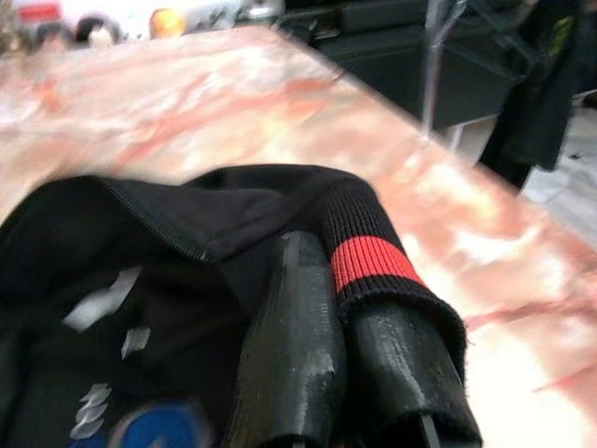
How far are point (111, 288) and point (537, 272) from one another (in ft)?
0.75

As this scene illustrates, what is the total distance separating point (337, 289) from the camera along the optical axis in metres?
0.07

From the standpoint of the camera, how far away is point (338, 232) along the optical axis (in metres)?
0.09

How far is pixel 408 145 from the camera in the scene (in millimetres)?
344

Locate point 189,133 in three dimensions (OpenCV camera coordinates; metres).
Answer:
(-0.120, -0.097, 0.409)

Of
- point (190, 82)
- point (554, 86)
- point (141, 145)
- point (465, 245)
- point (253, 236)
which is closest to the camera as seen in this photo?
point (253, 236)

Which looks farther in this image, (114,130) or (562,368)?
(114,130)

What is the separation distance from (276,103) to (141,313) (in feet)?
1.10

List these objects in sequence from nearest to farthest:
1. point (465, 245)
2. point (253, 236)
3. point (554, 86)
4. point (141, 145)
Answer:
point (253, 236)
point (465, 245)
point (141, 145)
point (554, 86)

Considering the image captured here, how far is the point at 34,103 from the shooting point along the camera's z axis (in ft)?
1.67

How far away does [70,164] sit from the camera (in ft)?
1.23

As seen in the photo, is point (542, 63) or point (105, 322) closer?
point (105, 322)

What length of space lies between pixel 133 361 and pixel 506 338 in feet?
0.58

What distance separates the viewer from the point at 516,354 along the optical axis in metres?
0.19

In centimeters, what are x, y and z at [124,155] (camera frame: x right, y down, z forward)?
(-17.7, -6.8, 38.0)

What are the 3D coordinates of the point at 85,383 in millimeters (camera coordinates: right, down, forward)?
(-91, 67, 159)

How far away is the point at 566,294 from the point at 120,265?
0.759 ft

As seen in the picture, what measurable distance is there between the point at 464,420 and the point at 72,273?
17.0 centimetres

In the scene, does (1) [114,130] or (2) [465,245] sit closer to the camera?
(2) [465,245]

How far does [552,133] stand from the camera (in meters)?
0.81

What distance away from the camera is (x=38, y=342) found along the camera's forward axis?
0.17m

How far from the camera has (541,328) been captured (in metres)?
0.20

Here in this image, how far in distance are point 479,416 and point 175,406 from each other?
0.13 meters
